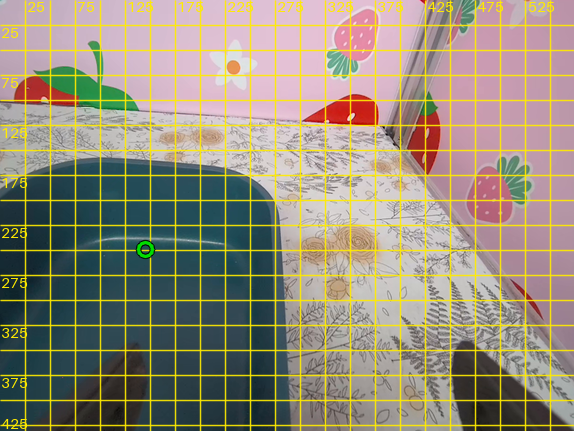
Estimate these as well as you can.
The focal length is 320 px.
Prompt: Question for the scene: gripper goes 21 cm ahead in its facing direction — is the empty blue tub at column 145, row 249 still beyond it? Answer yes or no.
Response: no

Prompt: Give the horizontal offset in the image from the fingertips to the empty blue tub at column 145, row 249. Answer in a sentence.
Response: To be in line with the empty blue tub at column 145, row 249, the fingertips should slide 11.2 cm left.

